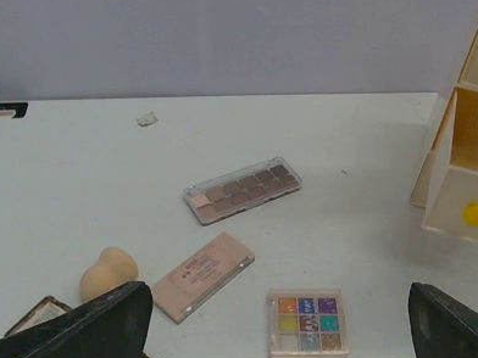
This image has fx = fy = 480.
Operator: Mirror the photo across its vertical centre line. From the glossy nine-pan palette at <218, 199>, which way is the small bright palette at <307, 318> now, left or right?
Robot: Left.
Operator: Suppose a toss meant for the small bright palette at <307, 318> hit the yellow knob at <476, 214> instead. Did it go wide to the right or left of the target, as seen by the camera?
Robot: Right.
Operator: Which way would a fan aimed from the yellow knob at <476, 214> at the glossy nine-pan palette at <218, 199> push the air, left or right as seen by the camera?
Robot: Left.
